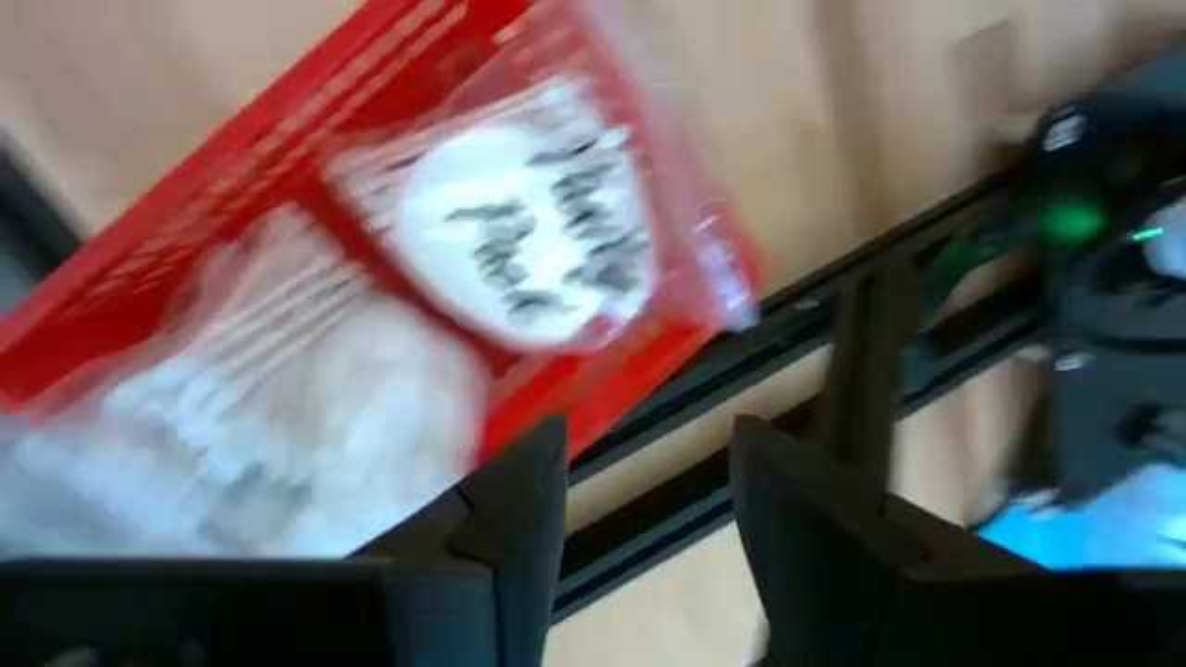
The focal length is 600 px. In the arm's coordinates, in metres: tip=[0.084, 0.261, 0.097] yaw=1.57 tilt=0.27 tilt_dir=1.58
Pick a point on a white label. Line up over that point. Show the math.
White label: at (529, 221)
Going straight down, the gripper lands at: (573, 329)
Gap right in the image ≈ -0.011 m
Gap up in the image ≈ 0.029 m
Image right, in the arm's axes = (cos(yaw), sin(yaw)) = (cos(1.57), sin(1.57)) = (0.001, 1.000)
Image up, in the arm's axes = (-sin(yaw), cos(yaw)) = (-1.000, 0.001)
Move = gap right * image right + gap up * image up = -0.011 * (0.001, 1.000) + 0.029 * (-1.000, 0.001) = (-0.029, -0.011) m
New position = tip + move = (0.084, 0.261) + (-0.029, -0.011) = (0.055, 0.250) m
Length of the move = sqrt((-0.029)^2 + (-0.011)^2) = 0.031 m
Lined up to begin with (within 0.02 m)? 0.031 >= 0.02, so no
